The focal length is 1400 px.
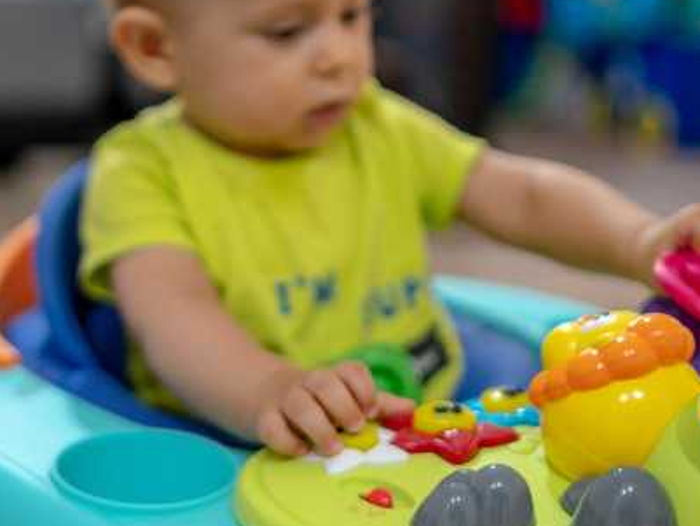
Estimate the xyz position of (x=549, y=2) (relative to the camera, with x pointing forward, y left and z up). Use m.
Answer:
(3.13, -0.43, 0.57)

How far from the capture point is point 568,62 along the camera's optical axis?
10.5ft

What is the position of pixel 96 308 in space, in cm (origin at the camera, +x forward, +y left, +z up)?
(80, 15, -3)

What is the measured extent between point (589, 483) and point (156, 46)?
36 centimetres

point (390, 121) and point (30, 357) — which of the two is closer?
point (30, 357)

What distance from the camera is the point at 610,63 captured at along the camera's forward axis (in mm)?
3115

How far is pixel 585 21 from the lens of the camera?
3032 millimetres

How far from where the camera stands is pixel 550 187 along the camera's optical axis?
2.64 ft

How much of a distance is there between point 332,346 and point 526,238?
14 cm

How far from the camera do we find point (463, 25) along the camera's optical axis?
8.50 ft

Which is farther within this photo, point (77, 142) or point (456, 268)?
point (77, 142)

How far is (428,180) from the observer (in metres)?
0.85

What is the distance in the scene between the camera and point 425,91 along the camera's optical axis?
2.62 m

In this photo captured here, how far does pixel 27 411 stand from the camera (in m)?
0.65

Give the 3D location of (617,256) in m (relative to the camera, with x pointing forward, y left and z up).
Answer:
(0.74, -0.14, 0.00)

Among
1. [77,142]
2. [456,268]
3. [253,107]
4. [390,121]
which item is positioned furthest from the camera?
[77,142]

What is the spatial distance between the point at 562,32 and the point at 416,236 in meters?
2.35

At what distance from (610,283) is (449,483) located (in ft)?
1.11

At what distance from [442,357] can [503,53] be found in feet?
8.16

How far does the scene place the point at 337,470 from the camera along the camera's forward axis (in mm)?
538

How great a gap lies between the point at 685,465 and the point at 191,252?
315mm

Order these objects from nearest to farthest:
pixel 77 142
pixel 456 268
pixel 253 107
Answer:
1. pixel 253 107
2. pixel 456 268
3. pixel 77 142
